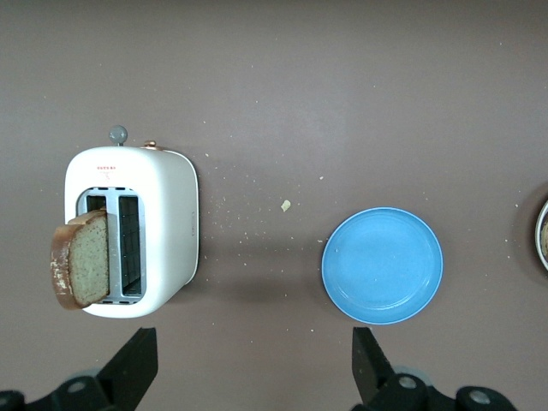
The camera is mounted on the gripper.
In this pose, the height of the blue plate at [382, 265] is 1.7 centimeters.
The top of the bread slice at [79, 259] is 23.4 centimeters above the table.
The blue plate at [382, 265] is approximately 19.6 centimeters in width.
